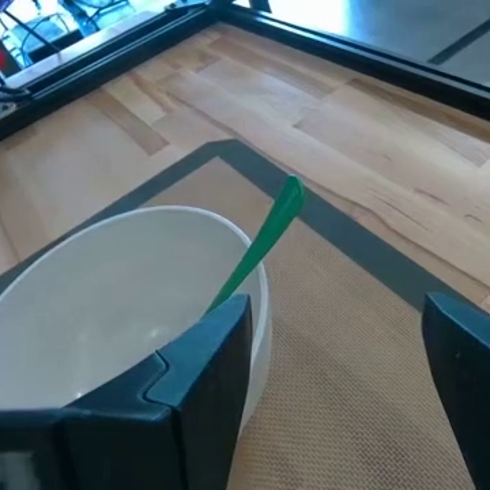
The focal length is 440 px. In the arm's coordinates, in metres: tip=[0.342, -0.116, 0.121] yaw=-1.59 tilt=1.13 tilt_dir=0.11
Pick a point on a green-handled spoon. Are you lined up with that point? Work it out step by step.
Green-handled spoon: at (290, 198)
Going straight down, the gripper lands at: (402, 468)
Gap right in the image ≈ -0.025 m
Gap up in the image ≈ 0.079 m
Image right, in the arm's axes = (cos(yaw), sin(yaw)) = (cos(-1.59), sin(-1.59)) = (-0.019, -1.000)
Image up, in the arm's axes = (-sin(yaw), cos(yaw)) = (1.000, -0.019)
Move = gap right · image right + gap up · image up = -0.025 · (-0.019, -1.000) + 0.079 · (1.000, -0.019) = (0.079, 0.023) m
Goal = tip + move = (0.342, -0.116) + (0.079, 0.023) = (0.421, -0.093) m
Length of the move = √(0.079² + 0.023²) = 0.082 m
Lined up (within 0.02 m)? 0.082 ≥ 0.02, so no
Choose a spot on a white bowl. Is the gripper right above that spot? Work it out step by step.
White bowl: at (119, 290)
Going straight down, the gripper lands at: (402, 468)
Gap right in the image ≈ -0.142 m
Gap up in the image ≈ 0.089 m
Image right, in the arm's axes = (cos(yaw), sin(yaw)) = (cos(-1.59), sin(-1.59)) = (-0.019, -1.000)
Image up, in the arm's axes = (-sin(yaw), cos(yaw)) = (1.000, -0.019)
Move = gap right · image right + gap up · image up = -0.142 · (-0.019, -1.000) + 0.089 · (1.000, -0.019) = (0.092, 0.140) m
Goal = tip + move = (0.342, -0.116) + (0.092, 0.140) = (0.434, 0.024) m
Length of the move = √(0.092² + 0.140²) = 0.168 m
Lined up (within 0.02 m)? 0.168 ≥ 0.02, so no
